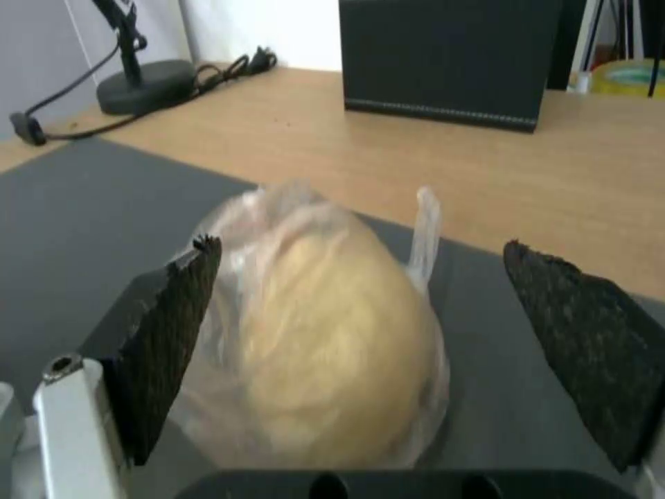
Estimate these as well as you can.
Q1. Who's farther from the camera here, the surface at (535, 418) or the surface at (330, 95)? Answer in a sentence.
A1. The more distant is the surface at (330, 95).

Q2. How far is the surface at (330, 95) located from the surface at (535, 418)? Answer in a sentence.
A2. It comes to 37.5 cm.

Q3. Give me the depth of the surface at (40, 291). Answer in a sentence.
A3. That's 21.9 cm.

Q4. Can you tell if the surface at (191, 277) is more than 8 cm away from the camera? True or false?
A4. True.

Q5. does the surface at (589, 297) sit further than 4 cm away from the lens
True or false?
A5. True.

Q6. For the log: distance between the surface at (191, 277) and the surface at (163, 32)? Tell me briefly.
A6. 71.4 cm

